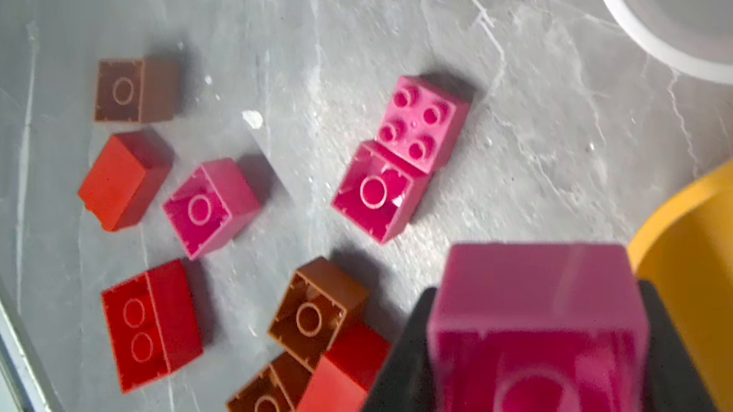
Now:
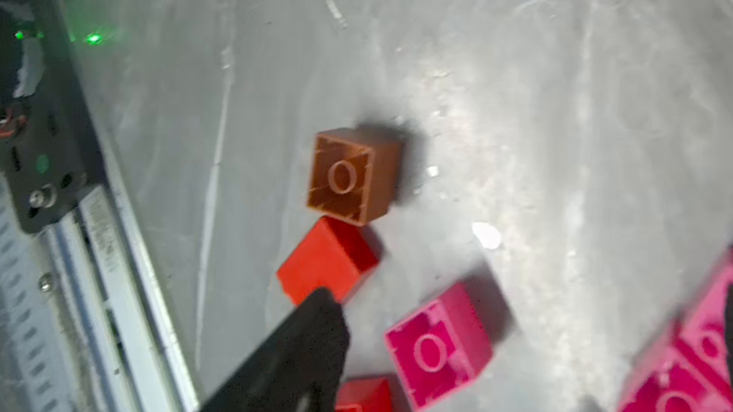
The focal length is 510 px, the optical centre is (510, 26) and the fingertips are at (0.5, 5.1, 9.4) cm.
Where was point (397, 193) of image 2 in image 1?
[182, 104]
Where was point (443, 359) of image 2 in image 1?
[210, 211]
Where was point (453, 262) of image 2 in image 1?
[229, 148]
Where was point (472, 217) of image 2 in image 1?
[241, 108]
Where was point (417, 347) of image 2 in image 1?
[190, 208]
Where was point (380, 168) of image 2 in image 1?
[156, 77]
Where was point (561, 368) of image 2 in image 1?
[313, 206]
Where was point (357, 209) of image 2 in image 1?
[134, 112]
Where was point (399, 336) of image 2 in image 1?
[175, 204]
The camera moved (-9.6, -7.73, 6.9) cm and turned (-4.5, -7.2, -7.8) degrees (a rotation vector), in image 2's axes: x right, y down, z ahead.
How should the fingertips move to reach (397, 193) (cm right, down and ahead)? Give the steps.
Same point in image 1: (182, 104)
Lens distortion: small
Without the rotation = (182, 104) rotated by (4.5, 7.2, 7.8) degrees = (263, 22)
Parallax in y = 22 - 193 = -171 px
Pixels from centre = 22 - 26 = -4 px
Depth = (focal length * move down - pixels from centre * move ahead) / parallax = (510 * (-7.73) - (-4) * 6.9) / (-171) = (-3942.3 - (-27.6)) / (-171) = -3914.7 / (-171) = 22.9 cm
Right of the camera ~ -5.1 cm
Down from the camera ~ 7.0 cm
From the fingertips = (right, down, depth) - fingertips = (-5.1, 7.0, 22.9) - (0.5, 5.1, 9.4) = (-5.6, 1.9, 13.5) cm
Would the fingertips close on that exact spot? no
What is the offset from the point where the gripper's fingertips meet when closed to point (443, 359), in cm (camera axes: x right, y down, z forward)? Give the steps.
Same point in image 1: (210, 211)
Lens distortion: small
Without the rotation = (210, 211) rotated by (4.5, 7.2, 7.8) degrees = (278, 122)
Parallax in y = 122 - 359 = -237 px
Pixels from centre = 122 - 26 = 96 px
Depth = (focal length * move down - pixels from centre * move ahead) / parallax = (510 * (-7.73) - 96 * 6.9) / (-237) = (-3942.3 - 662.4) / (-237) = -4604.7 / (-237) = 19.4 cm
Right of the camera ~ -2.6 cm
Down from the camera ~ 11.9 cm
From the fingertips = (right, down, depth) - fingertips = (-2.6, 11.9, 19.4) - (0.5, 5.1, 9.4) = (-3.1, 6.8, 10.0) cm
Would the fingertips close on that exact spot? no
